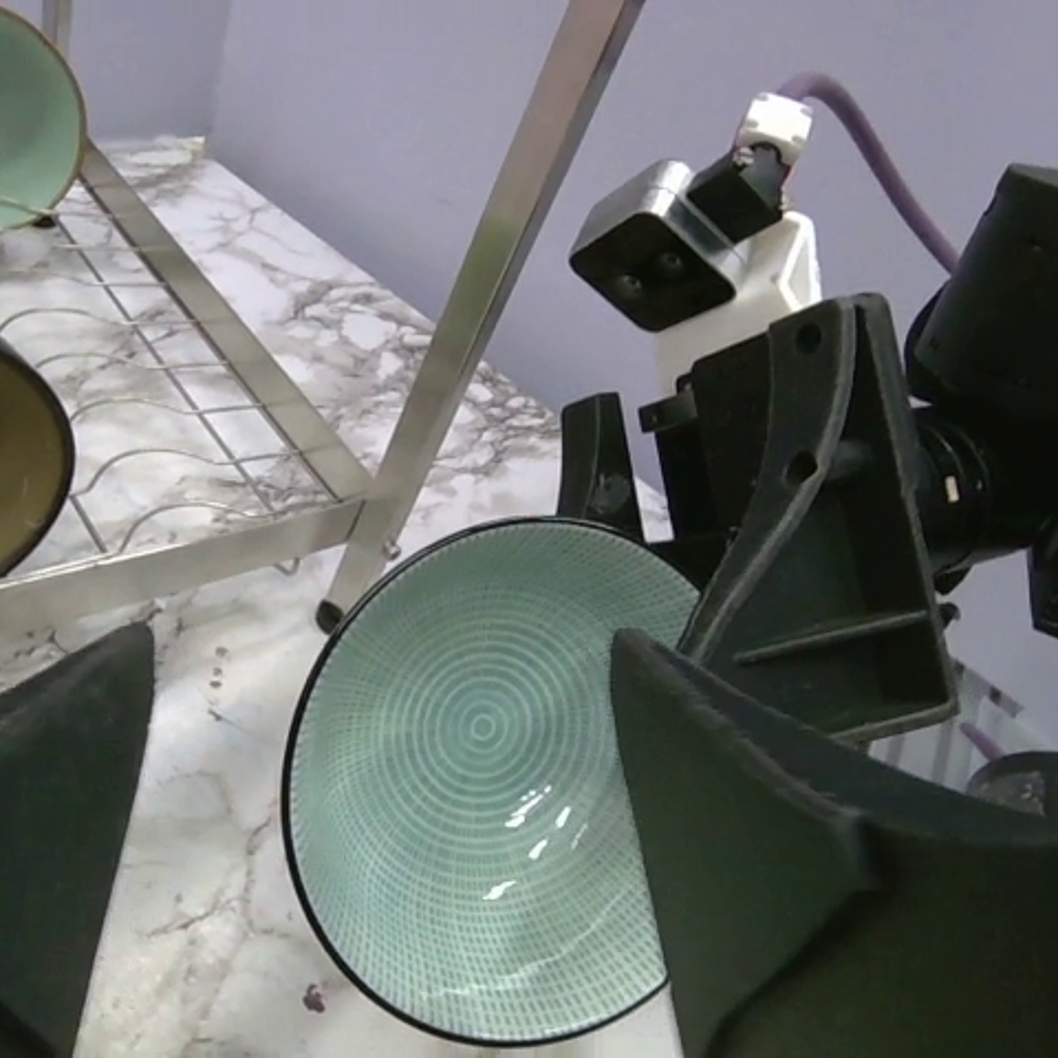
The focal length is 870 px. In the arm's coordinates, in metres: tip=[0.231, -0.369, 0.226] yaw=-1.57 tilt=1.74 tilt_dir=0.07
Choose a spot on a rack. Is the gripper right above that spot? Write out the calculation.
Rack: pixel (276, 490)
Where the gripper would land: (303, 794)
Gap right in the image ≈ -0.001 m
Gap up in the image ≈ 0.295 m
Image right, in the arm's axes = (cos(yaw), sin(yaw)) = (cos(-1.57), sin(-1.57)) = (0.001, -1.000)
Image up, in the arm's axes = (-sin(yaw), cos(yaw)) = (1.000, 0.001)
Move = gap right × image right + gap up × image up = -0.001 × (0.001, -1.000) + 0.295 × (1.000, 0.001) = (0.295, 0.001) m
Target = tip + move = (0.231, -0.369) + (0.295, 0.001) = (0.526, -0.368) m
Length of the move = √(0.295² + 0.001²) = 0.295 m
Lined up (within 0.02 m)? 0.295 ≥ 0.02, so no
